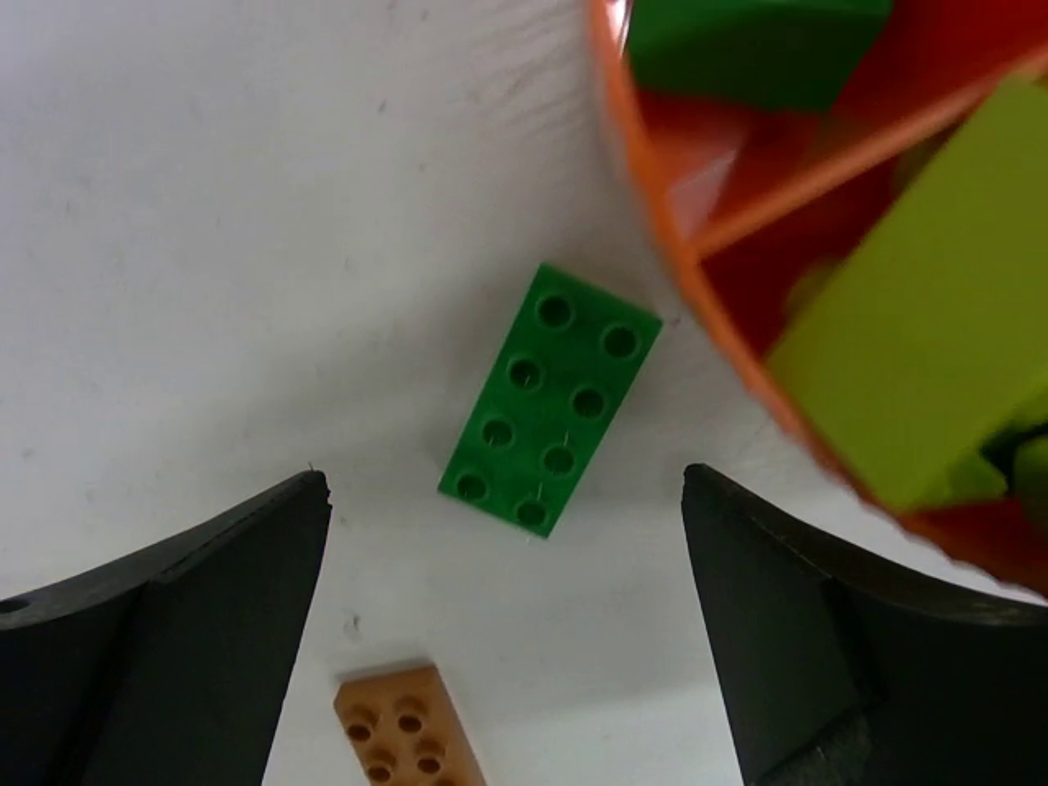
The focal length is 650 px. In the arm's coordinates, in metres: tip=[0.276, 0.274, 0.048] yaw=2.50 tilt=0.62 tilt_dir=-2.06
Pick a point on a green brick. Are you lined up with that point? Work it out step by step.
Green brick: pixel (577, 344)
Spot straight below the gripper: (512, 461)
Offset right in the picture ≈ 0.016 m
Offset up in the picture ≈ 0.029 m
Picture right, in the arm's axes = (cos(yaw), sin(yaw)) = (cos(2.50), sin(2.50)) = (-0.801, 0.598)
Picture up, in the arm's axes = (-sin(yaw), cos(yaw)) = (-0.598, -0.801)
Move = offset right × picture right + offset up × picture up = 0.016 × (-0.801, 0.598) + 0.029 × (-0.598, -0.801) = (-0.030, -0.014) m
New position = tip + move = (0.276, 0.274) + (-0.030, -0.014) = (0.246, 0.260) m
Distance to move = √((-0.030)² + (-0.014)²) = 0.033 m
Lined up (within 0.02 m)? 0.033 ≥ 0.02, so no
